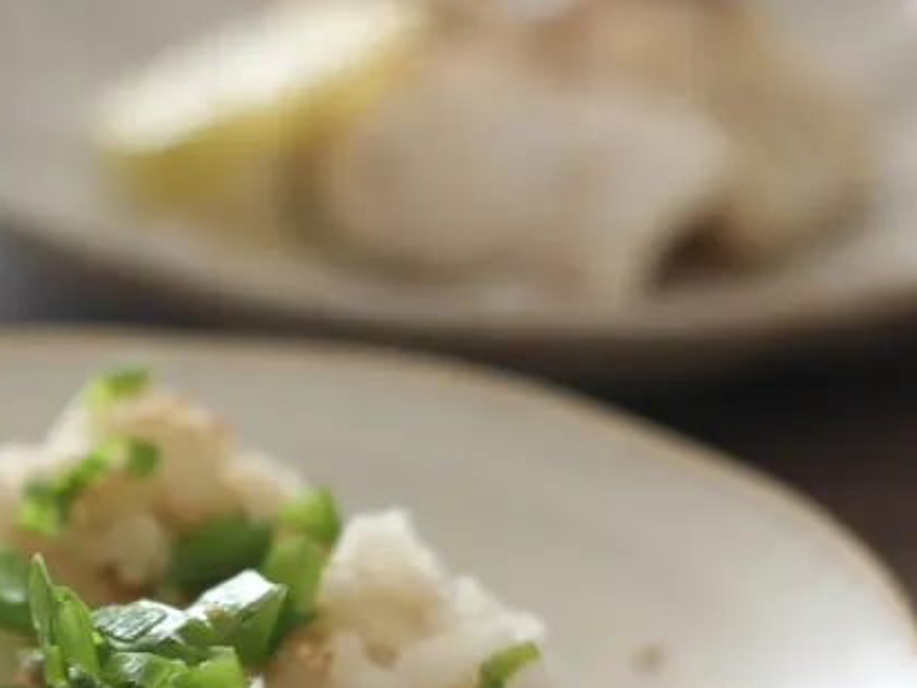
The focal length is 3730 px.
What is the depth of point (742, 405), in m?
0.60
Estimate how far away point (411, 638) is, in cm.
43.0
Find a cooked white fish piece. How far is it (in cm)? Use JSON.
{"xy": [520, 178], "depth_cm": 61.9}
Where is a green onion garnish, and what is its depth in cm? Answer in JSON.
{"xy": [149, 651], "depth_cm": 40.8}
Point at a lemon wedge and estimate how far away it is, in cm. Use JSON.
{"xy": [254, 100], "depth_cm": 64.3}
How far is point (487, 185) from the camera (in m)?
0.62
